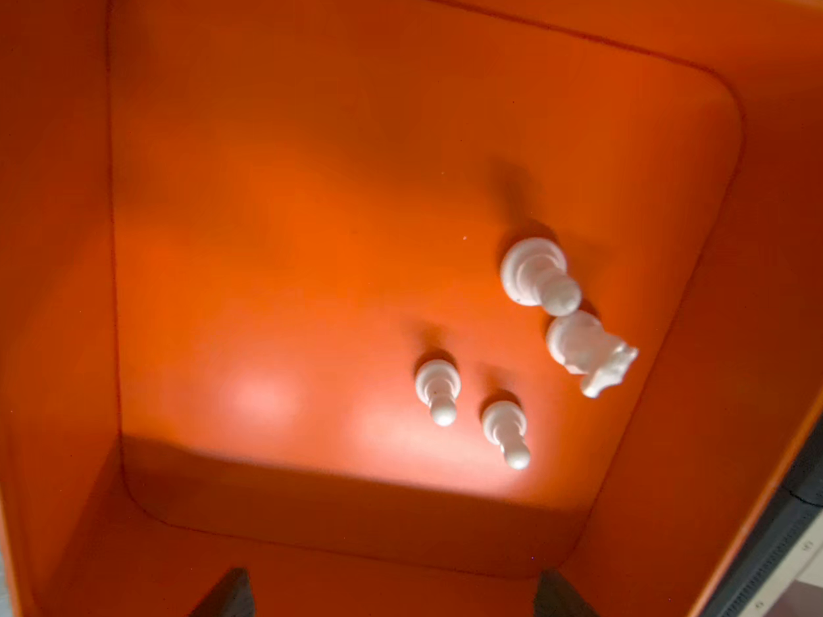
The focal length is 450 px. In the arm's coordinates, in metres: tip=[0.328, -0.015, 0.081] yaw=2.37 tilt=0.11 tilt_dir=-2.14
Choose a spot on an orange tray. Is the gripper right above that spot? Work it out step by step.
Orange tray: pixel (8, 271)
Spot straight below the gripper: (391, 412)
Offset right in the picture: about -0.083 m
Offset up in the picture: about 0.058 m
Picture right, in the arm's axes = (cos(yaw), sin(yaw)) = (cos(2.37), sin(2.37)) = (-0.717, 0.697)
Picture up, in the arm's axes = (-sin(yaw), cos(yaw)) = (-0.697, -0.717)
Move = offset right * picture right + offset up * picture up = -0.083 * (-0.717, 0.697) + 0.058 * (-0.697, -0.717) = (0.019, -0.099) m
New position = tip + move = (0.328, -0.015) + (0.019, -0.099) = (0.347, -0.114) m
Distance to move = sqrt(0.019^2 + (-0.099)^2) = 0.101 m
Lined up (within 0.02 m)? 0.101 >= 0.02, so no
